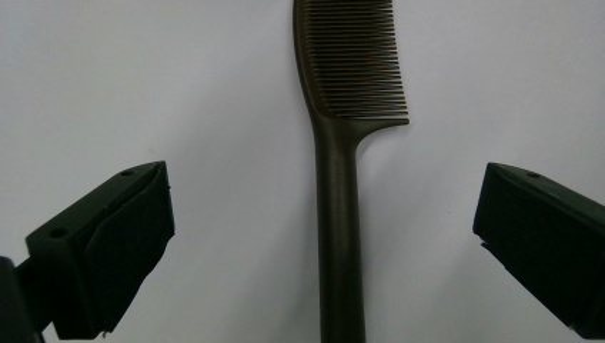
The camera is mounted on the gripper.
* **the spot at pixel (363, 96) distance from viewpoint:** 14.9cm
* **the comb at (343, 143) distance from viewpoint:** 14.1cm
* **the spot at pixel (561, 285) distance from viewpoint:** 6.4cm
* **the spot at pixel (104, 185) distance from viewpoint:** 7.8cm
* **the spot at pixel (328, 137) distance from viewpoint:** 14.1cm
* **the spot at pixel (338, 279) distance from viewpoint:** 12.7cm
